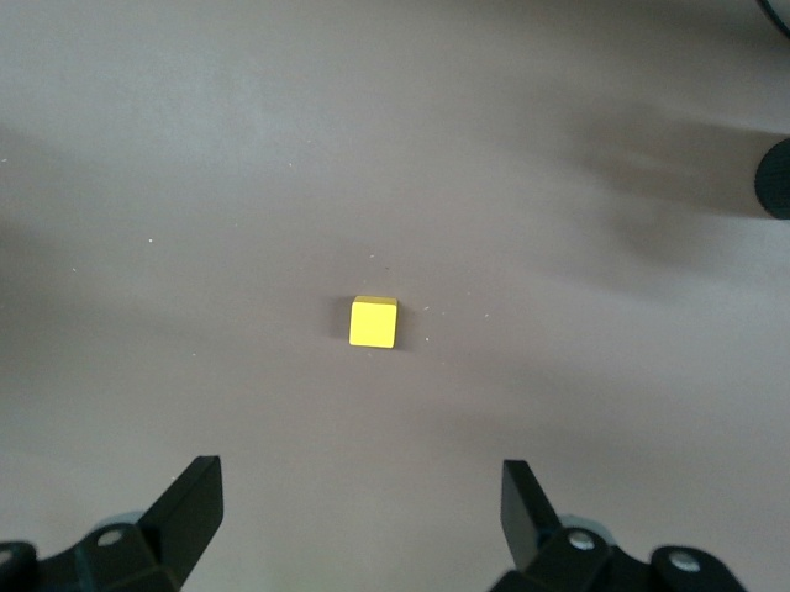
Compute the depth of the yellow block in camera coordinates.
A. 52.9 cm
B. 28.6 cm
A.
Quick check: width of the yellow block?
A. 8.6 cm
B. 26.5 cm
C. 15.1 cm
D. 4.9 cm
D.
